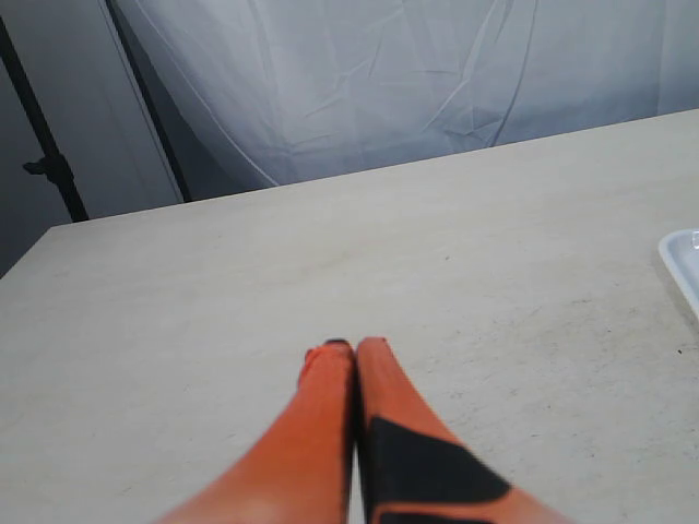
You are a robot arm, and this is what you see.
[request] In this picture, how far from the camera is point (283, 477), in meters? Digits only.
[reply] 0.068
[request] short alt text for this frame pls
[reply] Orange and black gripper over a mostly bare pale tabletop
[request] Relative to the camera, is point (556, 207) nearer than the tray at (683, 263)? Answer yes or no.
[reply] no
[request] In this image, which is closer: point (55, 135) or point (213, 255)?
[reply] point (213, 255)
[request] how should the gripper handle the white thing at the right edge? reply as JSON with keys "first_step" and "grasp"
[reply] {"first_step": "move the camera right to bring the whole object into view, since most of it is cut off", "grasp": "pinch the raised rim gently and keep it level"}
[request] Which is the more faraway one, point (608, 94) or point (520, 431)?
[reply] point (608, 94)
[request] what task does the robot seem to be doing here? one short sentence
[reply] Possibly a tabletop pick-and-place, but this frame alone doesn't make the task clear.
